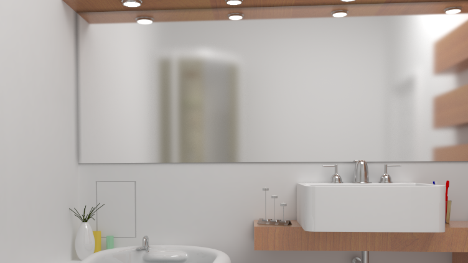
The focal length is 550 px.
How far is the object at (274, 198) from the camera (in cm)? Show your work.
Edges: (268, 188), (268, 225)
Physical span ≈ 19.7 cm
Span in the image = 225 - 188 = 37 px
Depth = focal length * physical span / span in the image = 550 * 19.7 / 37 = 292.8 cm
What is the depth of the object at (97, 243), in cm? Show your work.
Edges: (96, 230), (98, 251)
Physical span ≈ 12.5 cm
Span in the image = sqrt((98 - 96)^2 + (251 - 230)^2) = 21 px
Depth = focal length * physical span / span in the image = 550 * 12.5 / 21 = 327.4 cm
